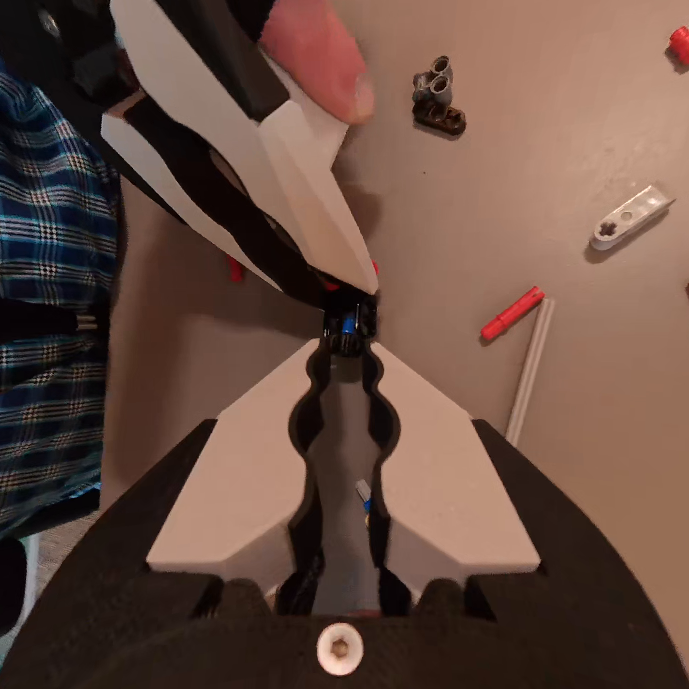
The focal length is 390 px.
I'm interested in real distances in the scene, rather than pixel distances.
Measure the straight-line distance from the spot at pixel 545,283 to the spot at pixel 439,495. around 3.9 in
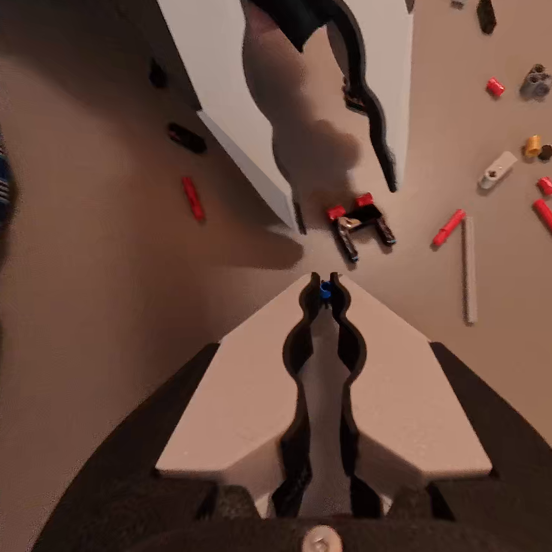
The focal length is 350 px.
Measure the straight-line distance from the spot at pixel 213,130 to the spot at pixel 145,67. around 4.5 in
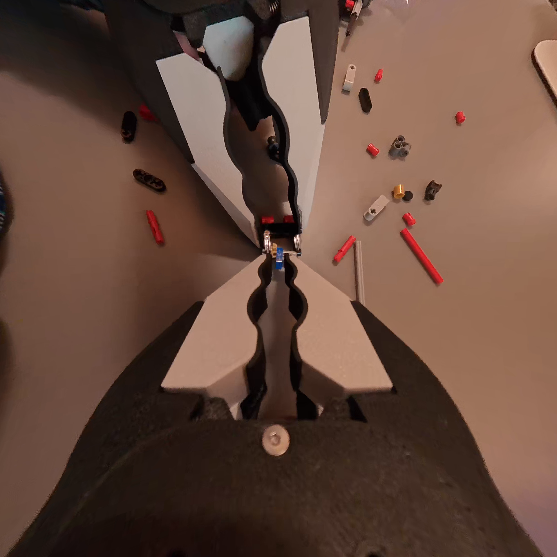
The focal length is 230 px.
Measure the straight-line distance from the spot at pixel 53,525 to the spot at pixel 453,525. around 2.7 in
